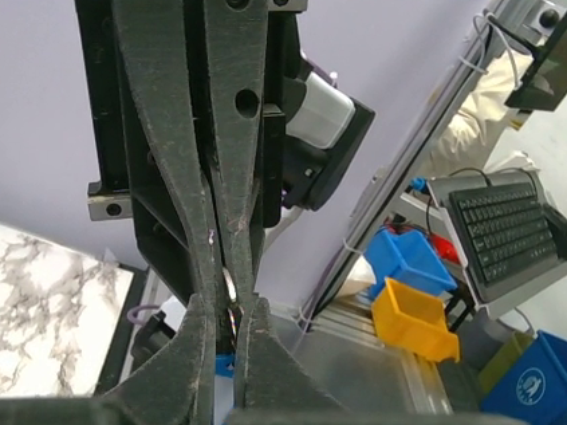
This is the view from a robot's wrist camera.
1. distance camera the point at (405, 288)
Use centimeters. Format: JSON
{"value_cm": 109.4}
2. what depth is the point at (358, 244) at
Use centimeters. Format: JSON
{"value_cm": 88.4}
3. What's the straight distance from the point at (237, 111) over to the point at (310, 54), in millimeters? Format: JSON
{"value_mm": 618}
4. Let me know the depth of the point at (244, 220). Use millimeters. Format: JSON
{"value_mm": 159}
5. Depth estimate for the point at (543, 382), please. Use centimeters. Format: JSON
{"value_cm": 216.3}
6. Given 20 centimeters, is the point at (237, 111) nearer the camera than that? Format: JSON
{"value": true}
